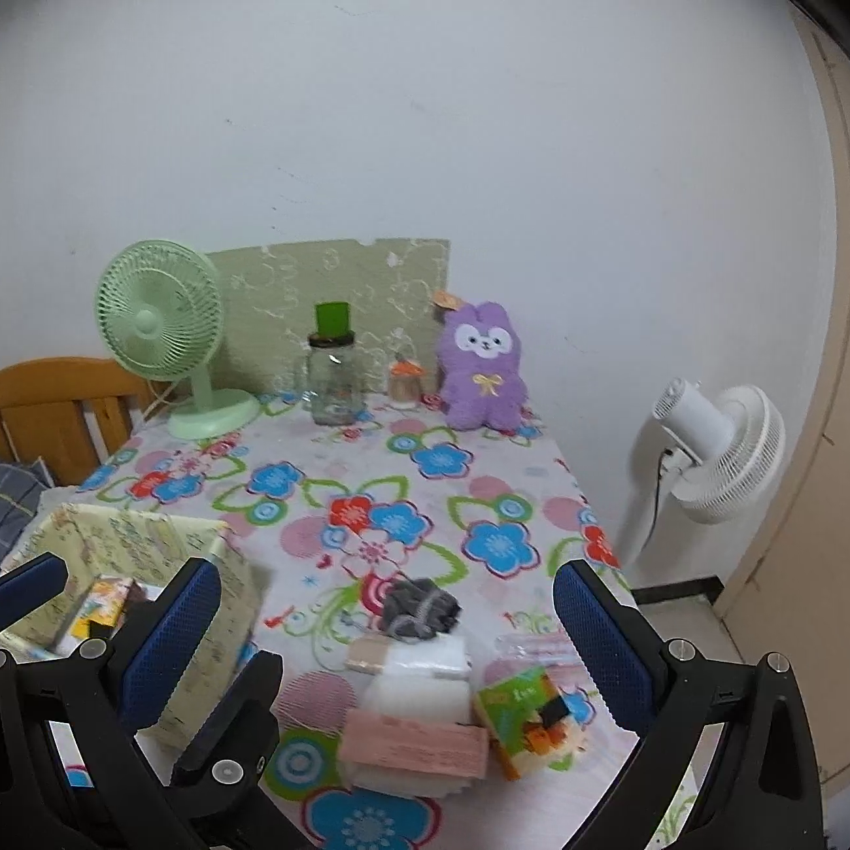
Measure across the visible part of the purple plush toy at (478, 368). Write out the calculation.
Actual size: about 12.1 cm
Edge pixels: (444, 372), (519, 365)
Size in pixels = sqrt((519 - 444)^2 + (372 - 365)^2) = 75 px
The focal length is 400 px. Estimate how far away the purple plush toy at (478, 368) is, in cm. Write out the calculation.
Depth = focal length * actual size / size in pixels = 400 * 12.1 / 75 = 64.5 cm
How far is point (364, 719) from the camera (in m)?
0.212
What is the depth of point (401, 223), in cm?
60.4
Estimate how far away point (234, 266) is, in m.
0.646
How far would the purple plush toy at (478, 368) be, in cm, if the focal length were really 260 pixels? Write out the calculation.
Depth = focal length * actual size / size in pixels = 260 * 12.1 / 75 = 41.9 cm
